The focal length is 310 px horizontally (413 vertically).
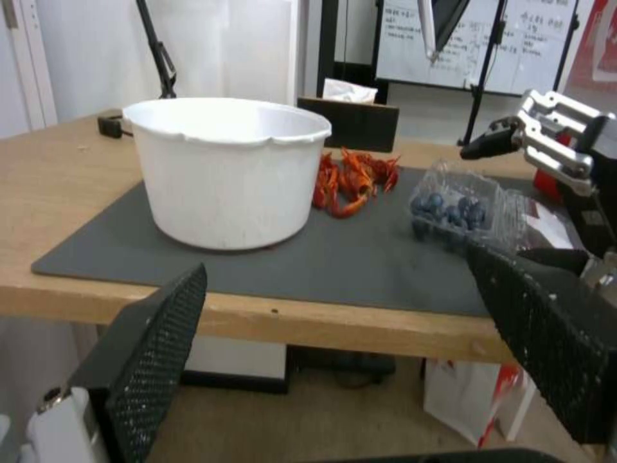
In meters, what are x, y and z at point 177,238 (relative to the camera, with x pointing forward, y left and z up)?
(0.322, 0.133, 0.001)

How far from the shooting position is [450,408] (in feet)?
3.678

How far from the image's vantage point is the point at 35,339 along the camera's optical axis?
2.525ft

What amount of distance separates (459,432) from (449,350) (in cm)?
106.0

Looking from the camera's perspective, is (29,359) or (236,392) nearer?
(29,359)

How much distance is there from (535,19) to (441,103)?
0.740 meters

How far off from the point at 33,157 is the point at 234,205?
0.438 metres

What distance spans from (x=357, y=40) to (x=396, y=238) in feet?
8.050

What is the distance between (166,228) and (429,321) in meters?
0.266

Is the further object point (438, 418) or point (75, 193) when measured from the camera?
point (438, 418)

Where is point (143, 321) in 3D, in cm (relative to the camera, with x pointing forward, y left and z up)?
(8.4, 4.4, -1.7)

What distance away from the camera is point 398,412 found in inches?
46.66

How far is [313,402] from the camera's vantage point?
1187mm

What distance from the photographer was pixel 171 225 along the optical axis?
1.040 ft

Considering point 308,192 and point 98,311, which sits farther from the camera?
point 308,192

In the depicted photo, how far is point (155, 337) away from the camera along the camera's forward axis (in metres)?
0.084

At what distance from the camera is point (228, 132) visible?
0.466m

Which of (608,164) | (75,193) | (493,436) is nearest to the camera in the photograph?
(608,164)

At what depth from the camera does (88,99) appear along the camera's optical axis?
843 millimetres

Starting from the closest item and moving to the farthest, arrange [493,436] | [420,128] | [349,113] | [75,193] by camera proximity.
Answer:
[75,193]
[349,113]
[493,436]
[420,128]

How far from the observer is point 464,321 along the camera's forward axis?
269 mm

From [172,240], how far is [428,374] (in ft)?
3.550

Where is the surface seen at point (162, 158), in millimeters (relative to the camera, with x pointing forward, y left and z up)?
(283, 131, 55)
